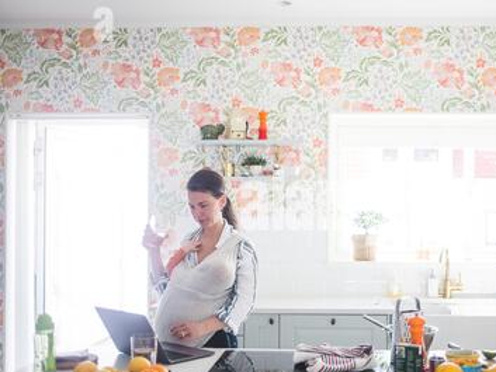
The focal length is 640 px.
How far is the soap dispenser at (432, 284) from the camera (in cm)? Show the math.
Endpoints: (430, 268), (432, 297)
True size ~ 19.6 cm
Size in pixels = sqrt((432 - 430)**2 + (297 - 268)**2) = 29 px
Distance from the camera = focal length * true size / size in pixels = 640 * 19.6 / 29 = 432.6 cm
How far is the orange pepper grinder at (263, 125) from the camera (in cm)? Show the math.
Endpoints: (263, 110), (263, 140)
True size ~ 20.2 cm
Size in pixels = 140 - 110 = 30 px
Distance from the camera = focal length * true size / size in pixels = 640 * 20.2 / 30 = 430.9 cm
